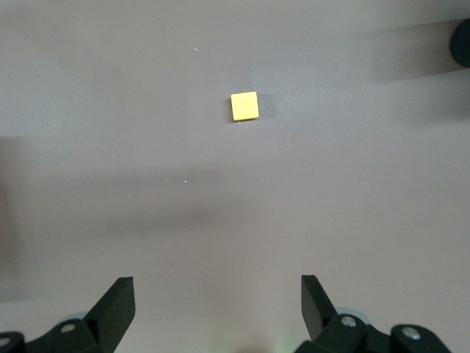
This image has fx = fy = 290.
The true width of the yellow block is 5.0 centimeters.
